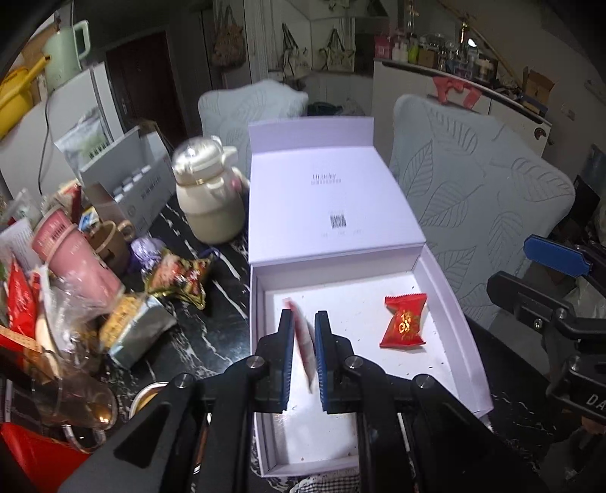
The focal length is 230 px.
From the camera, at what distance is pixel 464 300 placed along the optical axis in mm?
434

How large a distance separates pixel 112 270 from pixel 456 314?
1.678 ft

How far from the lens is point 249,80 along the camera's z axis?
1436mm

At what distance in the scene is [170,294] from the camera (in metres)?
0.289

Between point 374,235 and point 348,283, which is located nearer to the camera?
point 374,235

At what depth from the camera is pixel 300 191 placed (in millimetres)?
319

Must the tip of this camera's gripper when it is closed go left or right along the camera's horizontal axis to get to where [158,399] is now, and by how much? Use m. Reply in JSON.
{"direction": "left", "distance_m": 0.047}

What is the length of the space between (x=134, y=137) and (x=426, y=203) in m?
0.681

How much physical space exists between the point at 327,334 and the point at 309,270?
181 millimetres

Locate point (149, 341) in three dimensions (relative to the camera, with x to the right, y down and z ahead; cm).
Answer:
(-19.8, 11.1, 24.0)

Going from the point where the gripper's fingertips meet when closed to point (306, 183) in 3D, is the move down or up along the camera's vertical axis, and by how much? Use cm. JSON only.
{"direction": "up", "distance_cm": 14.1}

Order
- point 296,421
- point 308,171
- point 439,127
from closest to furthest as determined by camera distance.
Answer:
point 296,421
point 308,171
point 439,127

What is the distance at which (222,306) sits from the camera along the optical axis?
11.59 inches

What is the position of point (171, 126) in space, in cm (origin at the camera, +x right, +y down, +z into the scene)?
(-197.8, -197.9, 272.0)

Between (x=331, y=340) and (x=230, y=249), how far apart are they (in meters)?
0.299

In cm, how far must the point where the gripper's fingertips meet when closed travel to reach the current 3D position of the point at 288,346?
3.9

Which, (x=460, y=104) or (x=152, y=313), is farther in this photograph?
(x=460, y=104)

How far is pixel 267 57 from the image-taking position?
1.266 m

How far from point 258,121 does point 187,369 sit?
515 millimetres

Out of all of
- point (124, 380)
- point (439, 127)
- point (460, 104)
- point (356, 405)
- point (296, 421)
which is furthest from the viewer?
point (460, 104)

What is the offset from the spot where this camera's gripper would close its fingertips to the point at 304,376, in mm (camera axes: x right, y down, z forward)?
(3, 92, 93)

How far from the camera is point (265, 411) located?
66mm

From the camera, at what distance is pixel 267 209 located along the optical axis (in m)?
0.302

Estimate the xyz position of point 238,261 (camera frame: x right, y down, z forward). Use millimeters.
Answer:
(-96, 8, 344)

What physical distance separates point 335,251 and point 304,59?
6.703ft

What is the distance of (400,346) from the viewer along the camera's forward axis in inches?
8.99

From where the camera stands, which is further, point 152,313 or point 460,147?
point 460,147
